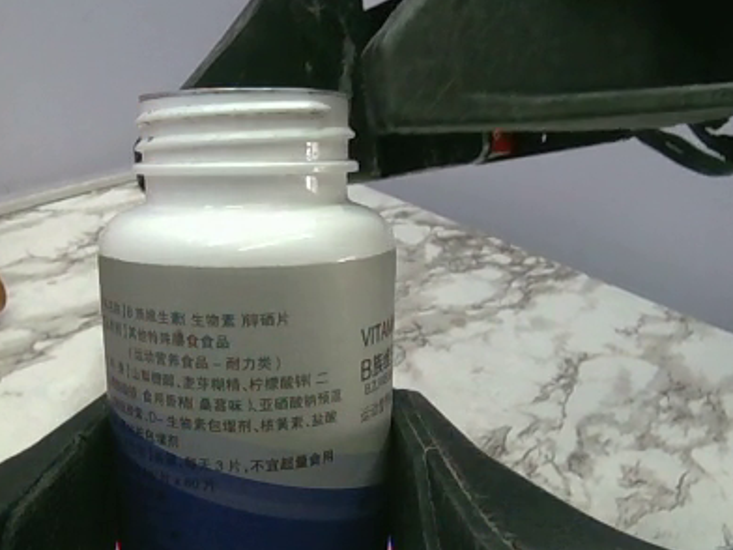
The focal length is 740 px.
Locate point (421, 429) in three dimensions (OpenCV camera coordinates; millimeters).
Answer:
(9, 25, 119)

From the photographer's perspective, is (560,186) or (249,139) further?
(560,186)

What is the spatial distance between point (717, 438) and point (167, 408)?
536mm

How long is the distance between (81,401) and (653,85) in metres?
0.424

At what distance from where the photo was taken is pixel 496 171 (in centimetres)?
84.0

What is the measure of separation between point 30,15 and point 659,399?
0.642 meters

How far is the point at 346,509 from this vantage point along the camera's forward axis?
0.113m

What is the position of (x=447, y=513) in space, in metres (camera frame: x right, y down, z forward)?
(0.010, 0.030, 0.092)

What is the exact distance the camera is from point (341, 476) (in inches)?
4.39

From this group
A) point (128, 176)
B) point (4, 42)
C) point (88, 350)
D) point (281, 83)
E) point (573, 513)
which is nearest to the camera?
point (573, 513)

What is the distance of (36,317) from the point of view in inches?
21.06

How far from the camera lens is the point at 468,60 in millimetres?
107

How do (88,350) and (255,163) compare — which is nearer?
(255,163)

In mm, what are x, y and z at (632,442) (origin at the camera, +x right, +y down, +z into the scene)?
(187, 118, 529)

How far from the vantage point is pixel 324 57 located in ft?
0.660

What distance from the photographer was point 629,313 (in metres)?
0.710

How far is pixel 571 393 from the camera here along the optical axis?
570 millimetres

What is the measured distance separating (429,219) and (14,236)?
436 millimetres

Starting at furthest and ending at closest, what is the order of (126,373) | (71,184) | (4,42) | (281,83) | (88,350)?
(71,184), (4,42), (88,350), (281,83), (126,373)

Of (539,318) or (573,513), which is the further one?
(539,318)

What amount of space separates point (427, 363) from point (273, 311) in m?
0.478

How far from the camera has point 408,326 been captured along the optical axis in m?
0.618

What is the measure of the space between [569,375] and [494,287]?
141 millimetres
